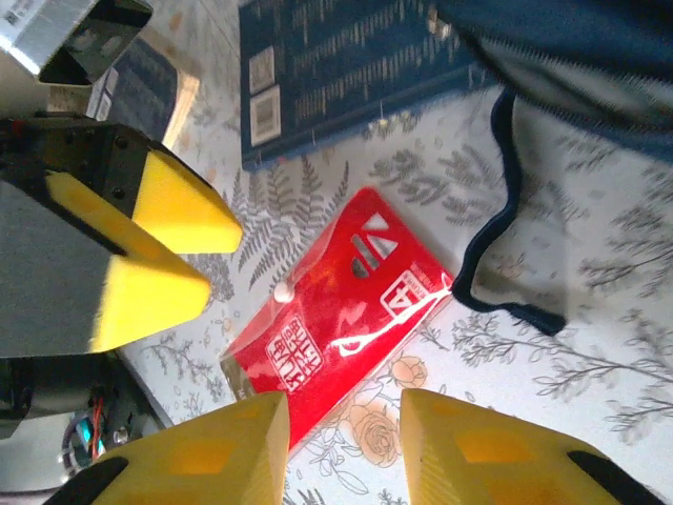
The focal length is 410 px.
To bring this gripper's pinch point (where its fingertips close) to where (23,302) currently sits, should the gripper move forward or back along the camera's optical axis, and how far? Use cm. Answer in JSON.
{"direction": "forward", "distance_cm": 2.7}

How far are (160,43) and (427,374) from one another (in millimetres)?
414

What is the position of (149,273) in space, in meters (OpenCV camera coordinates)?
(-0.060, 0.007, 0.128)

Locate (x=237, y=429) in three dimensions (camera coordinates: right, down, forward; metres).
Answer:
(-0.018, 0.031, 0.072)

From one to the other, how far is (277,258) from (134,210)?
9.2 cm

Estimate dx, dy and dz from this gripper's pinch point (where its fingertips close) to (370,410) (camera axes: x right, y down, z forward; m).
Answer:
(0.015, 0.047, 0.121)

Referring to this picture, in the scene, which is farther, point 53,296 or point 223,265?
point 223,265

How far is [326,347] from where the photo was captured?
22.8cm

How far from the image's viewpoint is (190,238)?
21.8 cm

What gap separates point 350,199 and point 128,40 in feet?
0.418

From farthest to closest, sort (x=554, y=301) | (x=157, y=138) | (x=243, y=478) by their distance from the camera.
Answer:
(x=157, y=138)
(x=554, y=301)
(x=243, y=478)

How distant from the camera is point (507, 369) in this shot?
0.571 ft

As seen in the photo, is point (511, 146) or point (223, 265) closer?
point (511, 146)

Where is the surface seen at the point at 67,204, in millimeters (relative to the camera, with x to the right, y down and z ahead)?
(-82, -14, 122)

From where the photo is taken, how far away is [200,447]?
0.233ft

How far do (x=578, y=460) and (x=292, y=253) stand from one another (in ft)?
0.704

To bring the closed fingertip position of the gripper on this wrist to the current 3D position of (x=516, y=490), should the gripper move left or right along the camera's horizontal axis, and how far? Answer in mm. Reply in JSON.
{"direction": "right", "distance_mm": 24}

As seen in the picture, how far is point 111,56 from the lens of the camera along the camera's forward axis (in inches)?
6.53

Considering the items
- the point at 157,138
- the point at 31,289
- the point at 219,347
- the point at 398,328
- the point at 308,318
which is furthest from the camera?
the point at 157,138

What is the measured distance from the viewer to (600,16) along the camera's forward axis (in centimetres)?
12.1

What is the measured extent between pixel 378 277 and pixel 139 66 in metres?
0.359

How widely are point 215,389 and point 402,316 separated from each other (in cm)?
17.0

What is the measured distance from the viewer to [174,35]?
1.308ft

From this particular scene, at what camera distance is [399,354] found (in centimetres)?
20.7

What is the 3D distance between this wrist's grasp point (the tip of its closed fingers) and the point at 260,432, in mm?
28

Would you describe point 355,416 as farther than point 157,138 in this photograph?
No

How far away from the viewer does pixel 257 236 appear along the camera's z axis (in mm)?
287
